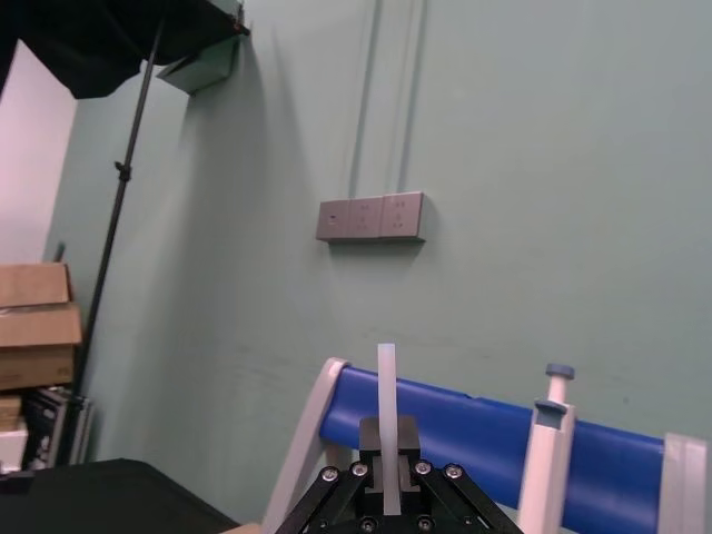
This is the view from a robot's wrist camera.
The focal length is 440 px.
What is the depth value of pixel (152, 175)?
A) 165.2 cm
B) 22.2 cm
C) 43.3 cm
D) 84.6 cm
A)
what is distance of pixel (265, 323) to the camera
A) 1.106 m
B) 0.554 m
A)
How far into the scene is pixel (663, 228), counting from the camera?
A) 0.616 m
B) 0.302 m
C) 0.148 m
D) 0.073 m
A)
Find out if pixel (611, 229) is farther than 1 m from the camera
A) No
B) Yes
A)
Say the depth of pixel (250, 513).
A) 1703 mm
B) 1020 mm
B)
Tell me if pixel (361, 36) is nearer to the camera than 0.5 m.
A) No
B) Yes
A)
